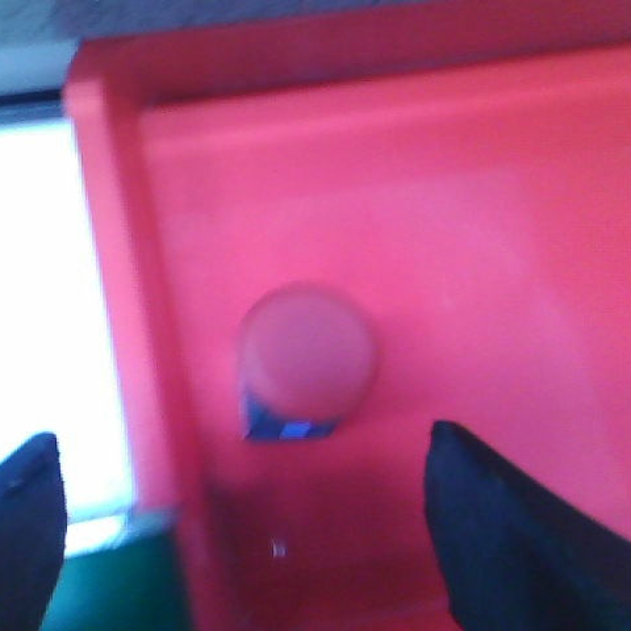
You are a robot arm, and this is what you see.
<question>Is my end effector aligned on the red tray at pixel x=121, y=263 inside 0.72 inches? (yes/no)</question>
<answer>No.</answer>
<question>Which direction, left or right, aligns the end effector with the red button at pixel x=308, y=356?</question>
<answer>Right.</answer>
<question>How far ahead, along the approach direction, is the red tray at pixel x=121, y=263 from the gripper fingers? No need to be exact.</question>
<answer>4 inches.</answer>
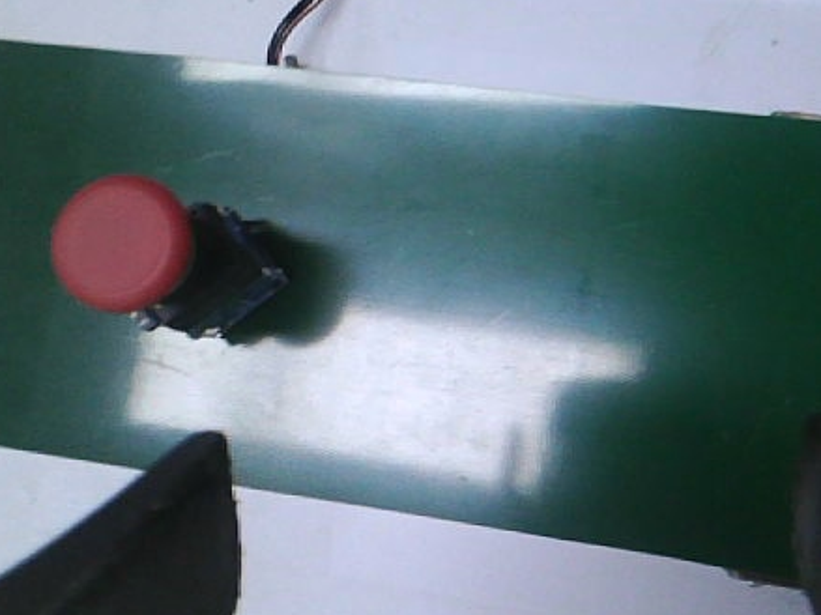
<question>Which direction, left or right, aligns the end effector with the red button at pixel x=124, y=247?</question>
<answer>Left.</answer>
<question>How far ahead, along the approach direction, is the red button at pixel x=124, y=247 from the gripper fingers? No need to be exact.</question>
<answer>5 inches.</answer>
